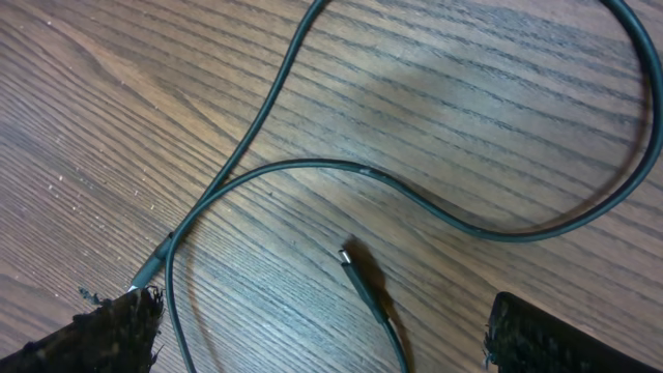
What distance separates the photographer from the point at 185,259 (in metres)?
0.19

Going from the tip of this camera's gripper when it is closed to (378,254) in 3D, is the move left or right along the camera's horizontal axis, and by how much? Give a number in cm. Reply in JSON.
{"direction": "right", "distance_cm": 2.5}

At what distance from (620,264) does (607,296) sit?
0.02 meters

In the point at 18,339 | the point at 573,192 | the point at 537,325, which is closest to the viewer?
the point at 537,325

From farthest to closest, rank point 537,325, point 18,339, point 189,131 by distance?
1. point 18,339
2. point 189,131
3. point 537,325

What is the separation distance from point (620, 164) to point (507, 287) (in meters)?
0.07

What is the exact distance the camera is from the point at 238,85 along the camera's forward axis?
16.8 centimetres

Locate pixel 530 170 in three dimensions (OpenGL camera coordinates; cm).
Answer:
(8.8, 0.6, -14.6)

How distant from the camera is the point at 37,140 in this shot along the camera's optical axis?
0.20m

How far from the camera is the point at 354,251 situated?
17.0 centimetres

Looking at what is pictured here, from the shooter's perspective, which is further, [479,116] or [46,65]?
[46,65]

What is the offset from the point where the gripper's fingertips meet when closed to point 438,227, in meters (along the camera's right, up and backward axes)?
(0.052, 0.015, -0.064)

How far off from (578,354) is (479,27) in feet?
0.42

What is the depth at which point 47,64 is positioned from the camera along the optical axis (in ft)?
0.63

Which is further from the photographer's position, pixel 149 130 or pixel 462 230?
pixel 149 130

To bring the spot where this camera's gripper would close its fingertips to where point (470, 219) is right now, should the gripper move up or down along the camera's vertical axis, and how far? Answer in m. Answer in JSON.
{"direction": "up", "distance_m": 0.019}

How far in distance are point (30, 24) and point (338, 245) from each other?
21.3 centimetres

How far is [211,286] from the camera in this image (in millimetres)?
192

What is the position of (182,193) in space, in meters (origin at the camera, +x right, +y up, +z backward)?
(-0.081, -0.005, -0.186)

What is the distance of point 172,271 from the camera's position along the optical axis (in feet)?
0.60

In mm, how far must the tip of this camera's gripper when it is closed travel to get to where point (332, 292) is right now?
84

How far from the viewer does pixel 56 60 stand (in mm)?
190

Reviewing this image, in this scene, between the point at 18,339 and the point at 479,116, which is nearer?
the point at 479,116

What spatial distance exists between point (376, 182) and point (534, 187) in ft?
0.23

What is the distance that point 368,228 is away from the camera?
0.17 m

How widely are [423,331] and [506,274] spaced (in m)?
0.05

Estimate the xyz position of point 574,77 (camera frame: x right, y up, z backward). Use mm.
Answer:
(101, 44, -137)
